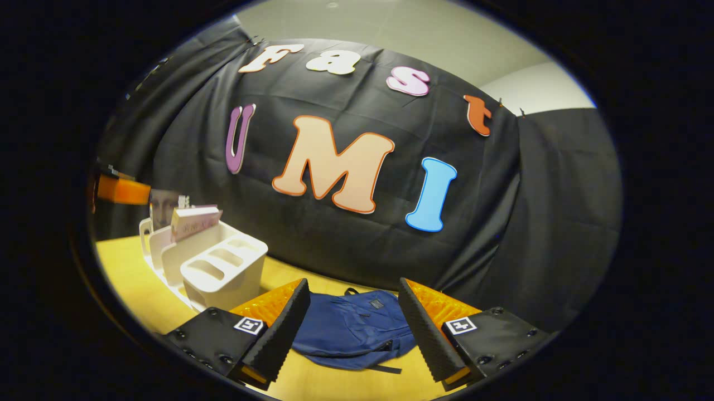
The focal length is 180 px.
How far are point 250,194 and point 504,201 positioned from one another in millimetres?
1113

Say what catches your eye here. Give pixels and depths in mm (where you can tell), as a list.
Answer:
- pink book (192, 220)
- table (129, 278)
- schoolbag (349, 331): 305 mm

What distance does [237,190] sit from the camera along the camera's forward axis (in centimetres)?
59.4

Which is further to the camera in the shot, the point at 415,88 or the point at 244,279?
the point at 415,88

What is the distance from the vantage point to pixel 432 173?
23.65 inches

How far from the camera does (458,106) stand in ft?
1.910

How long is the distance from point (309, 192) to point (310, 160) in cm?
12.4

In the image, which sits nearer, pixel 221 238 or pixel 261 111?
pixel 221 238

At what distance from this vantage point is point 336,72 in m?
0.532

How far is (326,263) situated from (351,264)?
0.324 ft

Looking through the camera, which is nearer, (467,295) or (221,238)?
(221,238)

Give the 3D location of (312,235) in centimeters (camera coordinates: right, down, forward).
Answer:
(-16.5, 12.4, 62.1)

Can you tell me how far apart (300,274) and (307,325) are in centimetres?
32.9

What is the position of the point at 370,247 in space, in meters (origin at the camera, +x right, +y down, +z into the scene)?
(0.046, 0.170, 0.622)

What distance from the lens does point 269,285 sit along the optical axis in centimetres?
45.5

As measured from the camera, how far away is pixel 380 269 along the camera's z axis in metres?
0.639

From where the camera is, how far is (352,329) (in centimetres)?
31.2

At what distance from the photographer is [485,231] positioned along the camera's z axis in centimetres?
63.3
